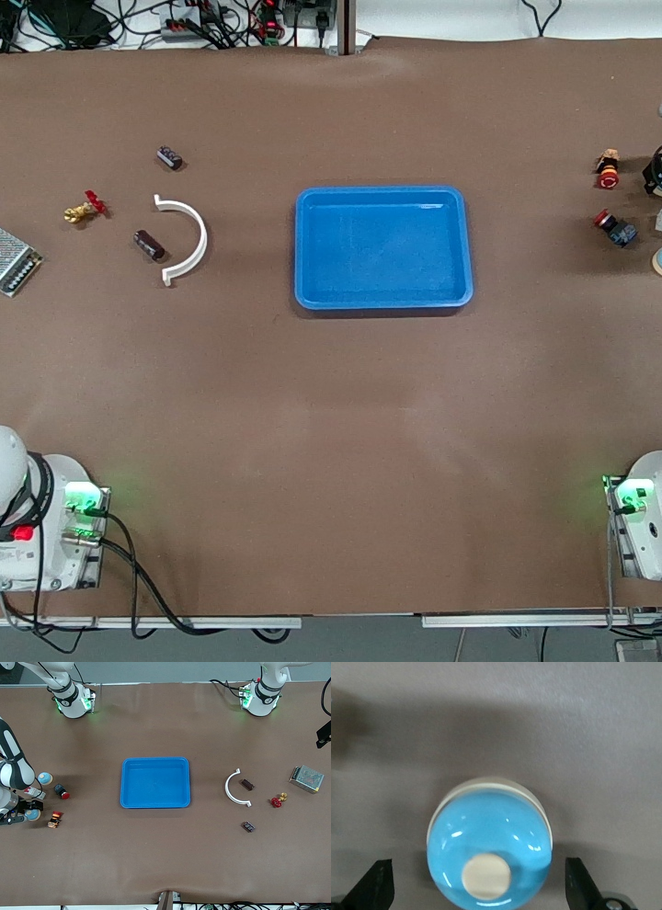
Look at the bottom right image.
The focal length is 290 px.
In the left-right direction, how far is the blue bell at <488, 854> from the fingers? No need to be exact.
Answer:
Right 7 mm
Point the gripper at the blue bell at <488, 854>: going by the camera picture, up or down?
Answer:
Up
